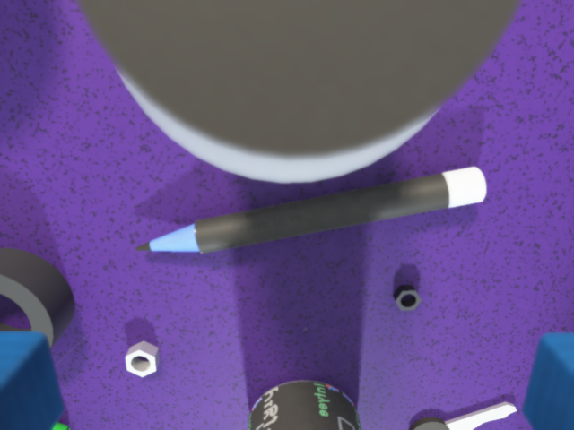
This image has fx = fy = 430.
what's the real distance the key at x=465, y=419 to the bottle at x=295, y=73
A rough figure will do. Answer in a sentence. distance from the key at x=465, y=419 to the bottle at x=295, y=73 is roughly 229 millimetres
What distance separates pixel x=21, y=163 from the marker at x=326, y=212? A rough figure will do. Answer in a sentence. From pixel x=21, y=163 to the marker at x=326, y=212 it is 118 millimetres.
Estimate depth: the key at x=465, y=419. A rough figure will do. Answer in a sentence. The key at x=465, y=419 is at a depth of 210 millimetres.
Compute the depth of the marker at x=326, y=212 in camera coordinates. A rough figure will do. Answer in a sentence. Judging by eye, the marker at x=326, y=212 is 159 millimetres from the camera.
Is pixel x=562, y=253 nearer the camera than the bottle at x=295, y=73, or is it the reverse? Answer in a sentence. Of the two, pixel x=562, y=253 and the bottle at x=295, y=73, the one nearest the camera is the bottle at x=295, y=73.
Depth of the nut at x=409, y=303 from the viewer? A rough figure will do. Answer in a sentence. The z-distance from the camera to the nut at x=409, y=303 is 186 millimetres.
So how far away from us is pixel x=33, y=176 in this picture? A rough figure will do. Answer in a sentence. Measured from the camera, pixel x=33, y=176 is 167 millimetres away.
